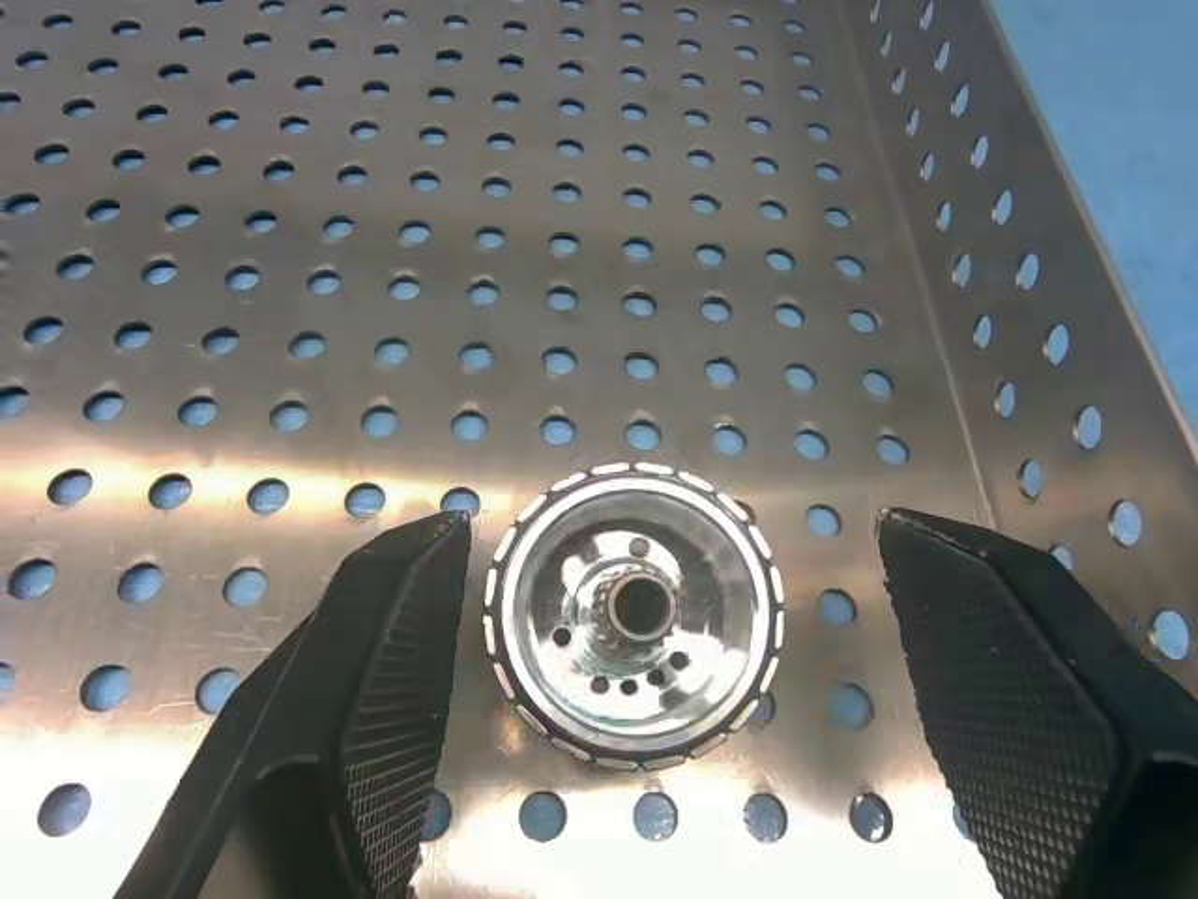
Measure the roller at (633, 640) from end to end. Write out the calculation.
Real span ≈ 4.2 cm
Edges: (633, 463), (633, 768)
Span in the image = 768 − 463 = 305 px
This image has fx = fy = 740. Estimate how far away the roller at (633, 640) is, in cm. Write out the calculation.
Distance from the camera = focal length × real span / span in the image = 740 × 4.2 / 305 = 10.2 cm
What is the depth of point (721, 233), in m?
0.17
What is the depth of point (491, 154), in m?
0.17
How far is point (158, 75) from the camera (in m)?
0.17
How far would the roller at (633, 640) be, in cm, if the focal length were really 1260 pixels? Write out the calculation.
Distance from the camera = focal length × real span / span in the image = 1260 × 4.2 / 305 = 17.4 cm
